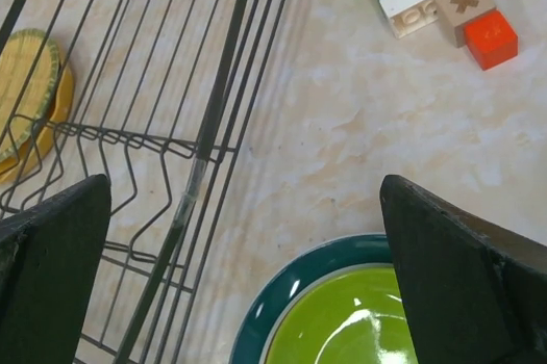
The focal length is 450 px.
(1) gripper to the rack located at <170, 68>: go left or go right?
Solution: Left
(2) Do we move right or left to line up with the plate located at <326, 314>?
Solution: Right
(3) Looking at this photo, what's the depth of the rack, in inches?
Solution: 17.9 in
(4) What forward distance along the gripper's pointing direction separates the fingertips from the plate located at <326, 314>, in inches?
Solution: 0.4 in
